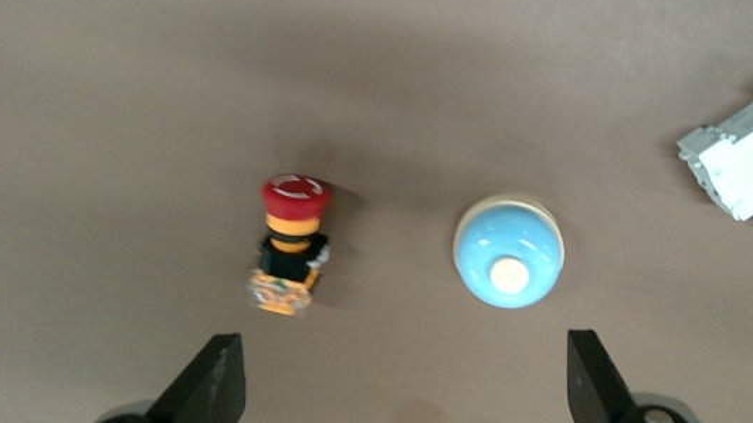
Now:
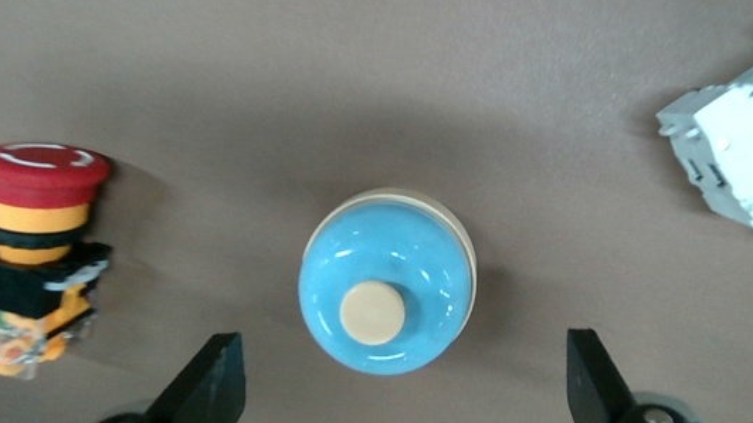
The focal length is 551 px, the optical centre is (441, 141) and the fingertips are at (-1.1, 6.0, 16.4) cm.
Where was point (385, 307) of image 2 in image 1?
[515, 271]
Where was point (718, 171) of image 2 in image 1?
[713, 186]
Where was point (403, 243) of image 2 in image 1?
[522, 234]
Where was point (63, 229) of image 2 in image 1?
[311, 232]
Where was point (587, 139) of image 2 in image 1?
[631, 159]
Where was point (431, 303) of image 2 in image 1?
[541, 267]
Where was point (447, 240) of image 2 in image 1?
[546, 229]
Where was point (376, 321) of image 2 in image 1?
[510, 280]
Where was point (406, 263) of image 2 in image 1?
[525, 246]
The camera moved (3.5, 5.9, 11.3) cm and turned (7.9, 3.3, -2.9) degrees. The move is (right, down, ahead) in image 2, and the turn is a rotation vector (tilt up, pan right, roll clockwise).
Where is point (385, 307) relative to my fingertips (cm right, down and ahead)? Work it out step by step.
In image 1: (515, 271)
Lens distortion: small
Corrected for the turn = (515, 271) rotated by (-7.9, -3.3, 2.9) degrees = (477, 356)
Shift in x = 477 − 385 = 92 px
Pixels from centre = 477 − 441 = 36 px
Depth = (focal length × move right − pixels from centre × move ahead) / shift = (551 × 3.5 − 36 × 11.3) / 92 = (1928.5 − 406.8) / 92 = 1521.7 / 92 = 16.5 cm
Right of the camera = (x − centre x) × depth / focal length = (385 − 441) × 16.5 / 551 = -1.7 cm
Down from the camera = (y − centre y) × depth / focal length = (307 − 141) × 16.5 / 551 = 5.0 cm
From the fingertips = (right, down, depth) − fingertips = (-1.7, 5.0, 16.5) − (-1.1, 6.0, 16.4) = (-0.6, -1.0, 0.1) cm
If I closed now, would that point be between the fingertips? yes
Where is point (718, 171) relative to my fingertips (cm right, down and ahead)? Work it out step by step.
In image 1: (713, 186)
Lens distortion: small
Corrected for the turn = (713, 186) rotated by (-7.9, -3.3, 2.9) degrees = (676, 275)
Shift in y = 275 − 171 = 104 px
Pixels from centre = 275 − 141 = 134 px
Depth = (focal length × move down − pixels from centre × move ahead) / shift = (551 × 5.9 − 134 × 11.3) / 104 = (3250.9 − 1514.2) / 104 = 1736.7 / 104 = 16.7 cm
Right of the camera = (x − centre x) × depth / focal length = (718 − 441) × 16.7 / 551 = 8.4 cm
Down from the camera = (y − centre y) × depth / focal length = (171 − 141) × 16.7 / 551 = 0.9 cm
From the fingertips = (right, down, depth) − fingertips = (8.4, 0.9, 16.7) − (-1.1, 6.0, 16.4) = (9.5, -5.1, 0.3) cm
If I closed now, would that point be between the fingertips? no
